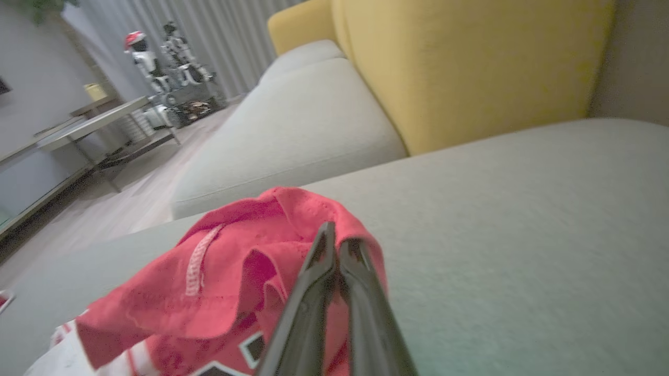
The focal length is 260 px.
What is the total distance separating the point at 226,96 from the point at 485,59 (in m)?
3.390

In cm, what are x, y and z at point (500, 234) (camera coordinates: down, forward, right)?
(2.1, 21.6, 14.1)

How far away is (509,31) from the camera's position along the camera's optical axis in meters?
0.347

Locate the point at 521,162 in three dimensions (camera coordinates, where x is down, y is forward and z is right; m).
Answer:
(-0.054, 0.289, 0.213)

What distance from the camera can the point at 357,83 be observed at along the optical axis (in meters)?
0.867

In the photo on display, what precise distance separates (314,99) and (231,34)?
3.186 meters

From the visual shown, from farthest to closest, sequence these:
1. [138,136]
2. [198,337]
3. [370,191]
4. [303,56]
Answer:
[138,136] > [303,56] > [370,191] > [198,337]

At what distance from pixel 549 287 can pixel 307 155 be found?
45.3cm

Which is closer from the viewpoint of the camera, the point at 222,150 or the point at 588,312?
the point at 588,312

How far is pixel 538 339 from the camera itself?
0.501 feet

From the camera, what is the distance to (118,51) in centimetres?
310.0

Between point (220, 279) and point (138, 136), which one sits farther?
point (138, 136)

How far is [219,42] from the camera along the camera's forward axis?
3127 mm

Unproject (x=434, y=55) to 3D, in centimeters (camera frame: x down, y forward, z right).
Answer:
(-23.1, 38.0, 14.8)

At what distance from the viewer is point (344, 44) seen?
5.126 feet

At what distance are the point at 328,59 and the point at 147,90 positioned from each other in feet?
10.812

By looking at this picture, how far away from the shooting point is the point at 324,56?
5.034 ft

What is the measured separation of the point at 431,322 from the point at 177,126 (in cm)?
347.9

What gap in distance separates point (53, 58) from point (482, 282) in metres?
3.944

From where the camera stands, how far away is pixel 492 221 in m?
0.229

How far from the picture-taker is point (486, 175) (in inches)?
11.18

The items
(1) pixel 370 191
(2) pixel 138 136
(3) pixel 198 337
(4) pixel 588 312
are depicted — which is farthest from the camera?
(2) pixel 138 136

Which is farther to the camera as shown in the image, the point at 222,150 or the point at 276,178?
the point at 222,150
